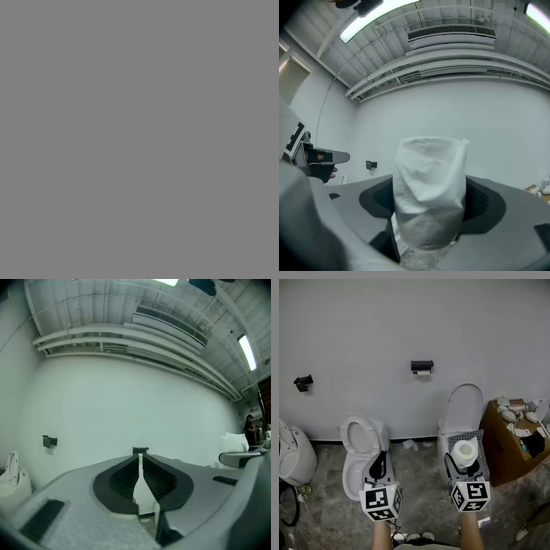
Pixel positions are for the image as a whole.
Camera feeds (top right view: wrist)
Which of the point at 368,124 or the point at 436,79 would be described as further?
the point at 368,124

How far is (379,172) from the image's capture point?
119.3 centimetres

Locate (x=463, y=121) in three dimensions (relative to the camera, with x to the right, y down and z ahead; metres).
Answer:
(0.627, -0.180, 0.914)

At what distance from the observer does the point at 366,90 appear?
5.136 ft

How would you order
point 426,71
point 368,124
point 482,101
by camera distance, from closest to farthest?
point 482,101 → point 426,71 → point 368,124

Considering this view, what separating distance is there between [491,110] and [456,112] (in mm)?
531

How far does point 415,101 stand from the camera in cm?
130.5

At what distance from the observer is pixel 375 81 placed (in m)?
1.382

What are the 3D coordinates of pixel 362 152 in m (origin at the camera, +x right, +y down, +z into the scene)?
(-1.035, 0.333, 1.471)

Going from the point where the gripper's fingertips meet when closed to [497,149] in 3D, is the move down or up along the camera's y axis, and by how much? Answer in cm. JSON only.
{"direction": "down", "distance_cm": 12.5}

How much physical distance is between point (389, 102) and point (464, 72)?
5.133 ft

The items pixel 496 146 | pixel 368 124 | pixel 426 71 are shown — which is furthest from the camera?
pixel 368 124

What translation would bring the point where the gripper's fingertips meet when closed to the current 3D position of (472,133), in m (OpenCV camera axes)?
(0.701, -0.082, 0.723)

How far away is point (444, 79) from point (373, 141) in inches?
67.37

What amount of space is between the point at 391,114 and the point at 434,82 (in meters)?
0.981

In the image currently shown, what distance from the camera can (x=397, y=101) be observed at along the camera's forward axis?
1.473 metres

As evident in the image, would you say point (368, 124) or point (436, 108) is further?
point (368, 124)

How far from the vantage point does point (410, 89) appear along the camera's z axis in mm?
1451

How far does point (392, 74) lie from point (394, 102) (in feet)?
1.731

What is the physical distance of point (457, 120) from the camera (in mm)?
948

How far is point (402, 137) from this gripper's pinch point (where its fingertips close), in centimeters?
110.3

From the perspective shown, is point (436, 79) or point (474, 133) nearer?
point (474, 133)

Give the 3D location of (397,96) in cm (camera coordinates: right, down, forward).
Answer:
(-34.7, -75.7, 151.2)

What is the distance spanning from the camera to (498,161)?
24.04 inches

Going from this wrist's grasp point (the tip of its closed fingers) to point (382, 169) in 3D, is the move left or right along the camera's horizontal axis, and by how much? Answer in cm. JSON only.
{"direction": "left", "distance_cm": 52.0}

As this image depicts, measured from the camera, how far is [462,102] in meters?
0.987

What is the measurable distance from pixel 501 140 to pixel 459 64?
4.165ft
